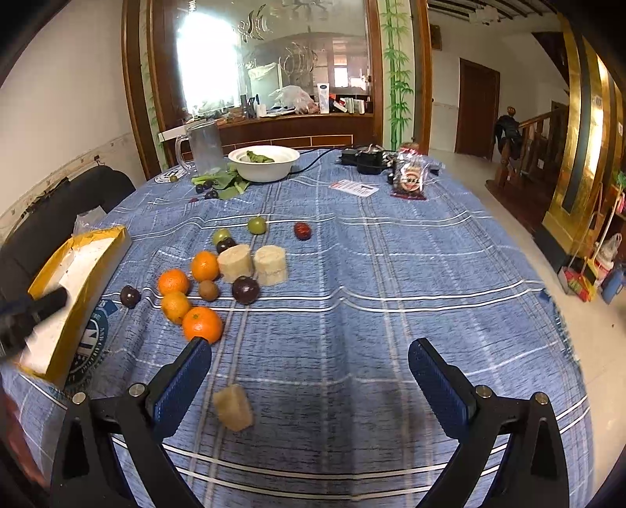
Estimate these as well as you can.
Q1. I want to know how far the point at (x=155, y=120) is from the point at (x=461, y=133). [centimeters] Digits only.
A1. 464.6

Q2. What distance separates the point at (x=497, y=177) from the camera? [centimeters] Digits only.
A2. 230.0

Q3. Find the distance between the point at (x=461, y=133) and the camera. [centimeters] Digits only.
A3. 324.5

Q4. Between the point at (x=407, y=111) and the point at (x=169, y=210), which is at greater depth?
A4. point at (x=407, y=111)

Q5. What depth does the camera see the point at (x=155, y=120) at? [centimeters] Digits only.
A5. 112.8

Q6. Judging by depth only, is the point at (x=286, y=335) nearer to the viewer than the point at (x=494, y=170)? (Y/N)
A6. Y.

